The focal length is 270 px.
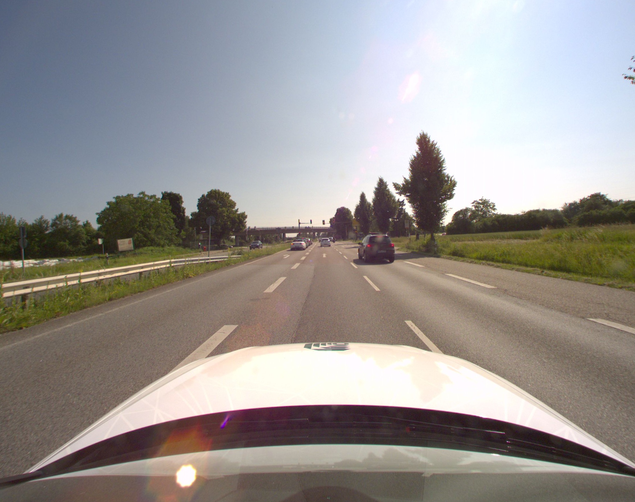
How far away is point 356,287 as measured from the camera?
8.37m

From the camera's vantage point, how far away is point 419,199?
26.1 meters

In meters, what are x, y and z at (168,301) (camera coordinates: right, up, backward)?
(-3.78, -1.26, -7.12)

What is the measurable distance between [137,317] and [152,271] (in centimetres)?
475

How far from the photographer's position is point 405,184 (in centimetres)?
2681

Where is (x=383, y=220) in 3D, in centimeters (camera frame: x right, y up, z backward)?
(1142, 522, -4646)

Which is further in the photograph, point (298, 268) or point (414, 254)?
point (414, 254)

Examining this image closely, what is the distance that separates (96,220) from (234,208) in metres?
30.8

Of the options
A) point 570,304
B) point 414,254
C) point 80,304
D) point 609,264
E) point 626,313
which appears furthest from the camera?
point 414,254

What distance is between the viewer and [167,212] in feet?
186

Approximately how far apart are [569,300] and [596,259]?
6.89 m

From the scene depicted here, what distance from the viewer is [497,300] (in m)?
6.33

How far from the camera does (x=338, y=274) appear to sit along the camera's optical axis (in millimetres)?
11603

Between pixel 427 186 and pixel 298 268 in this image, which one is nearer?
pixel 298 268

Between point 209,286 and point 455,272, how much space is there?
9.53m

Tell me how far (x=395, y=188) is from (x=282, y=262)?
50.2 feet

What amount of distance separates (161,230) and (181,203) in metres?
13.1

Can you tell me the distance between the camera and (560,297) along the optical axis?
21.3ft

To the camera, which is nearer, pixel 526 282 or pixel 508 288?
pixel 508 288

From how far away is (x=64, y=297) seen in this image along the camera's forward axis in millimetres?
6677

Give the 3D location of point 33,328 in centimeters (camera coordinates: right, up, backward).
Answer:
(-522, -140, -522)

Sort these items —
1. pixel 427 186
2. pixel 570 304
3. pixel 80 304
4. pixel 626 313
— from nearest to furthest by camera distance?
1. pixel 626 313
2. pixel 570 304
3. pixel 80 304
4. pixel 427 186

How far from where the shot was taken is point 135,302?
280 inches
